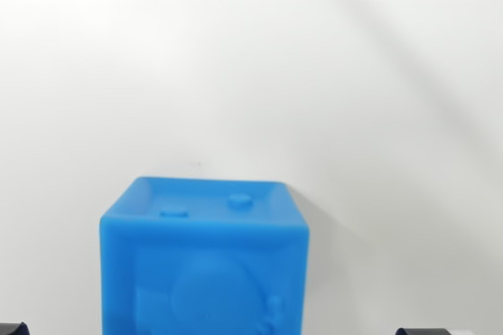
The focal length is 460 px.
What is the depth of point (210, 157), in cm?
16.0
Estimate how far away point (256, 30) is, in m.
0.149
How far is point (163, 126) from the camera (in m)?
0.157
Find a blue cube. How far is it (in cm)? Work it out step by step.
Pixel: (205, 256)
Edges: (102, 286), (303, 292)
Size in the image = sqrt((303 - 102)^2 + (292 - 286)^2) = 201 px
Physical size: about 5.3 cm
Depth = focal length * physical size / size in the image = 460 * 5.3 / 201 = 12.1 cm
